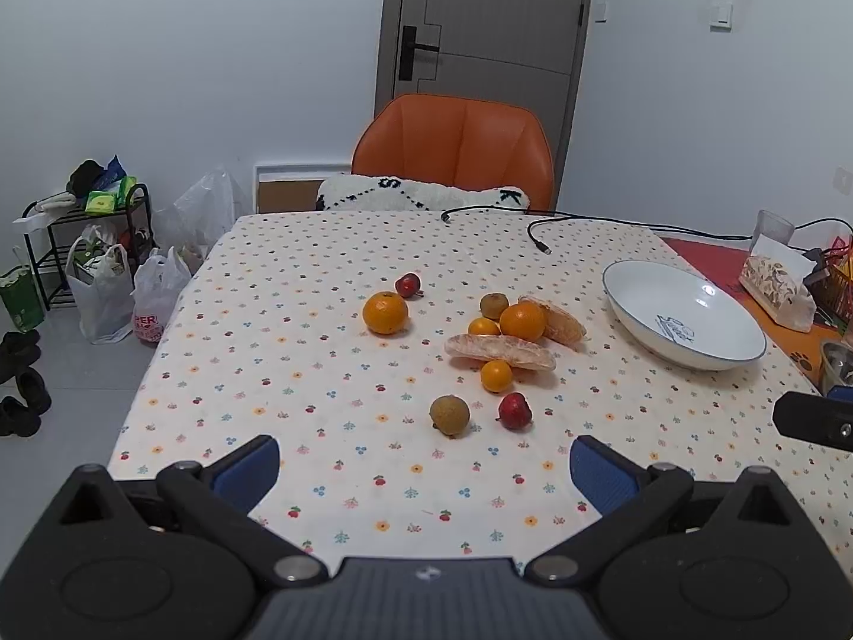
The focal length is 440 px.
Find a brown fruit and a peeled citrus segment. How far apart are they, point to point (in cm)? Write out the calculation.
Brown fruit: pixel (449, 415), depth ~ 29.7 cm
Peeled citrus segment: pixel (499, 351), depth ~ 35.2 cm
Gap across the image ~ 6.0 cm
Depth gap = 35.2 - 29.7 = 5.5 cm
Total distance = sqrt(gap across the image**2 + depth gap**2) = sqrt(6.0**2 + 5.5**2) = 8.1 cm
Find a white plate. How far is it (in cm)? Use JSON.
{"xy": [639, 285], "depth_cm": 49.8}
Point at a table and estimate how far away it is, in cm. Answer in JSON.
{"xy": [206, 412], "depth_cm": 29.2}
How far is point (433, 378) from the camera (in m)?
0.354
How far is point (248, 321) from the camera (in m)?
0.393
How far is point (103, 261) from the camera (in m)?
1.316
